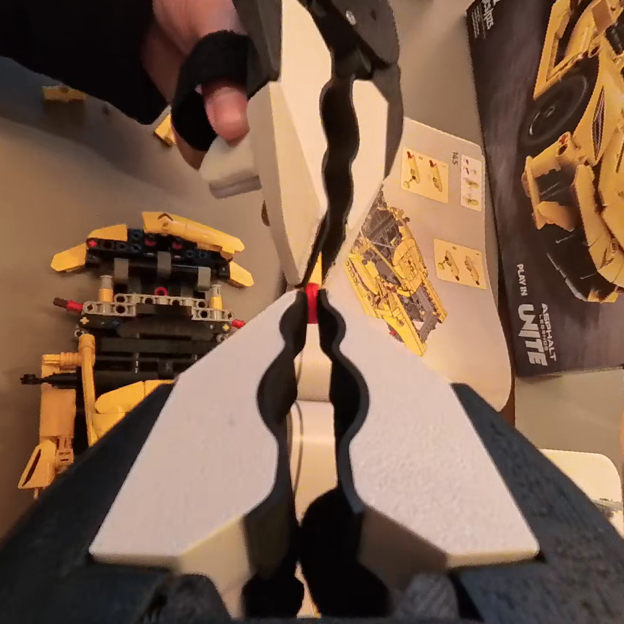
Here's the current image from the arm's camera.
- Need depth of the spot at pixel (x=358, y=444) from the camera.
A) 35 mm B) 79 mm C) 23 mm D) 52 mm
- B
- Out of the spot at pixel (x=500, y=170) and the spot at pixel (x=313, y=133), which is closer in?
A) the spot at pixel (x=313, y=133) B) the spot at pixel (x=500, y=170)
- A
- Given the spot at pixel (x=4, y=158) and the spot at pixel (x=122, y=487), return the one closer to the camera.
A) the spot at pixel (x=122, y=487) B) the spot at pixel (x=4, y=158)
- A
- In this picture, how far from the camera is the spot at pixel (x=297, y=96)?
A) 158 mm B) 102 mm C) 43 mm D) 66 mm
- A
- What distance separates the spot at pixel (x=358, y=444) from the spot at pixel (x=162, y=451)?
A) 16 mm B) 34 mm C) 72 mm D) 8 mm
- B
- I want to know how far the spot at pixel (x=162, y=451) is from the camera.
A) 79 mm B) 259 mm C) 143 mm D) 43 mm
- A
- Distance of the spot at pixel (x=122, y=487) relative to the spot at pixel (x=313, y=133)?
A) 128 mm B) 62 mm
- A
